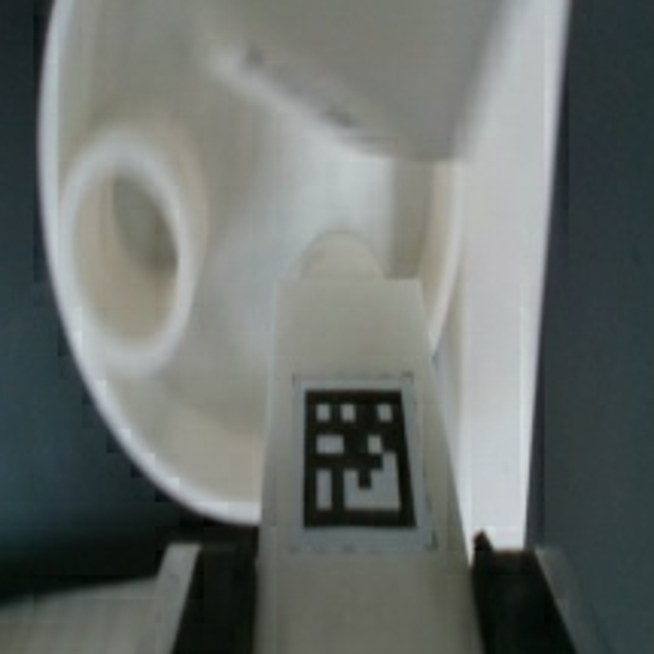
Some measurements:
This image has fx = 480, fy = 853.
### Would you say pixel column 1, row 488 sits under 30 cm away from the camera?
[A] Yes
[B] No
A

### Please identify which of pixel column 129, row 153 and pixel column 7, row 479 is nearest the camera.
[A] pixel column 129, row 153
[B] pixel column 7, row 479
A

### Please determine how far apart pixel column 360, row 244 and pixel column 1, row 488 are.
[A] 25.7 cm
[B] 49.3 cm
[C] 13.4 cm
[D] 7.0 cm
C

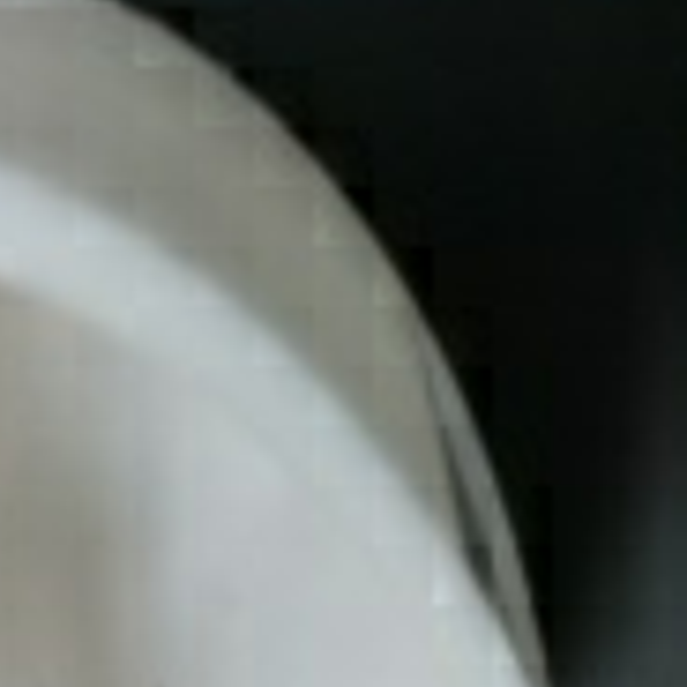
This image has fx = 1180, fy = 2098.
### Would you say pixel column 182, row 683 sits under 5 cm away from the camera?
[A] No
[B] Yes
A

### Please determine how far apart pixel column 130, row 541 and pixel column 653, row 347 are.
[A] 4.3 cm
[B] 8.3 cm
A

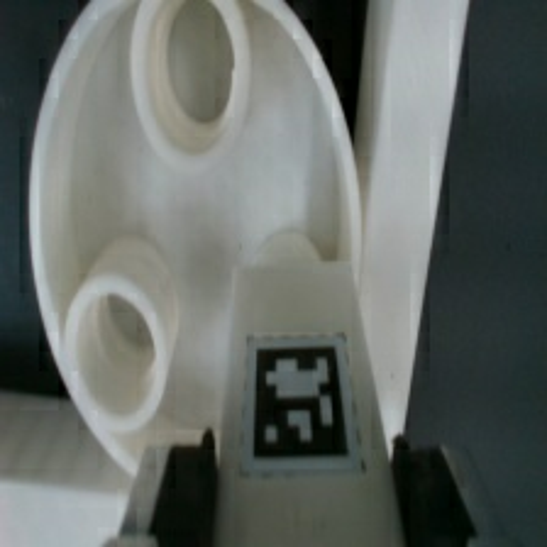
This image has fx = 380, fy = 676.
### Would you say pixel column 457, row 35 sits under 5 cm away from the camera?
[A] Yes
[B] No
B

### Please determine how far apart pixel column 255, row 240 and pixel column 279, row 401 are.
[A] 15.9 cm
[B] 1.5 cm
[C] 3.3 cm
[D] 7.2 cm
D

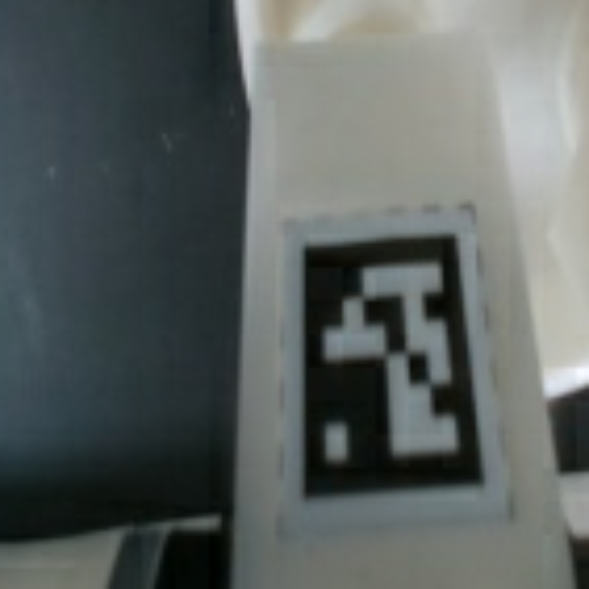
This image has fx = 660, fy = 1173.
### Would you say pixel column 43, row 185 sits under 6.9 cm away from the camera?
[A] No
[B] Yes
A

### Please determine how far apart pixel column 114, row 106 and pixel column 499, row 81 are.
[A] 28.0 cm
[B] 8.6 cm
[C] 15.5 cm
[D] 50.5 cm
B

